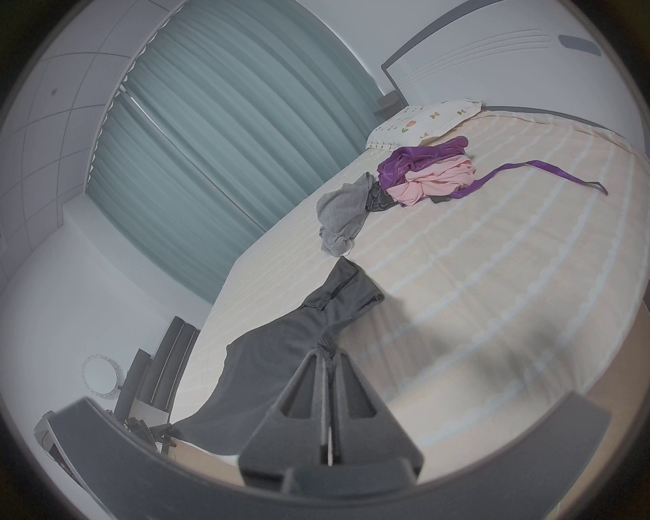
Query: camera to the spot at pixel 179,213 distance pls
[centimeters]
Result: 156.3 centimeters
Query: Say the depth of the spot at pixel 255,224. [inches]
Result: 68.5 inches
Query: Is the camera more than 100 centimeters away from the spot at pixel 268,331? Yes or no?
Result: no
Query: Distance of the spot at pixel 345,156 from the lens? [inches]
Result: 56.3 inches
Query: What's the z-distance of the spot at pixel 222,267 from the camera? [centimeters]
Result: 203.5 centimeters
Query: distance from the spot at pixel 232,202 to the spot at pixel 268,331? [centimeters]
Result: 155.8 centimeters
